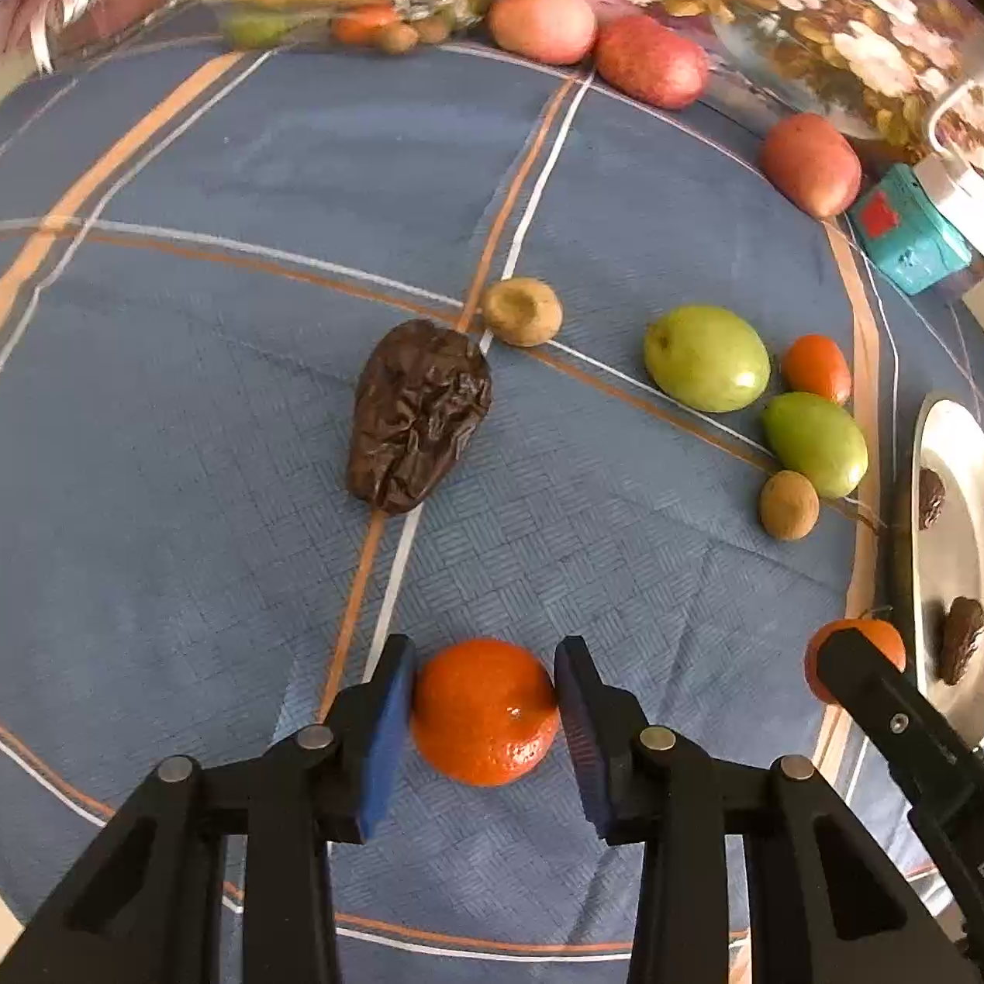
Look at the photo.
(1) Say someone nudges the smaller tangerine located at (813, 366) straight toward the middle of the picture. Would it slide left or right?
Solution: left
(2) If a cover slid in from the right edge of the image, would the smaller tangerine located at (813, 366) be hidden before or after the wrinkled dark date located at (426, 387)?
Solution: before
